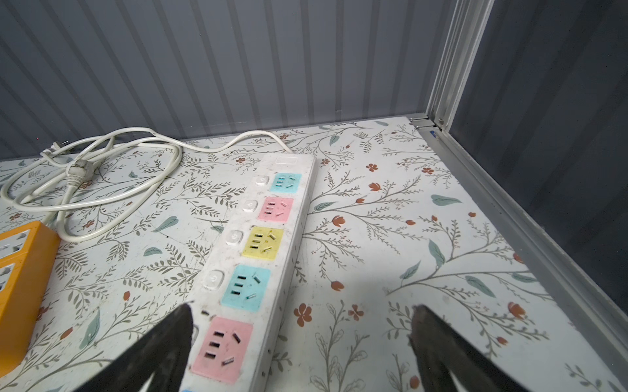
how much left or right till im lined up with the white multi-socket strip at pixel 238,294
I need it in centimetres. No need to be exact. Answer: Something like 5 cm left.
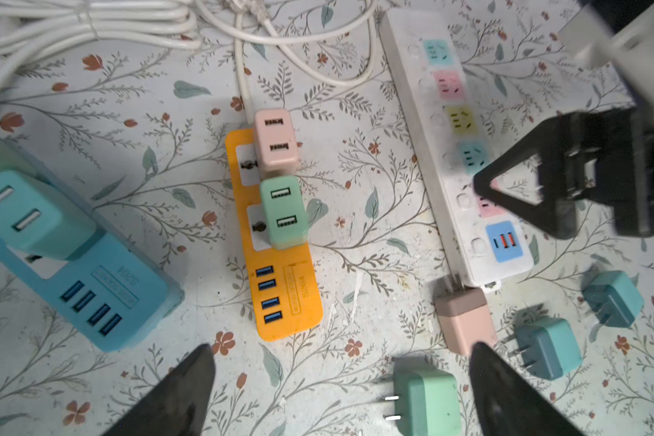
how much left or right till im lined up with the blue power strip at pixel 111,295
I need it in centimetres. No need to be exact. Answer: Something like 15 cm left.
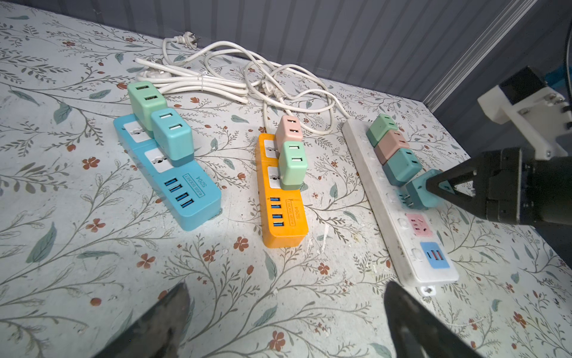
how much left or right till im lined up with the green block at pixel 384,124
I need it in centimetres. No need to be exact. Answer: Something like 18 cm right.
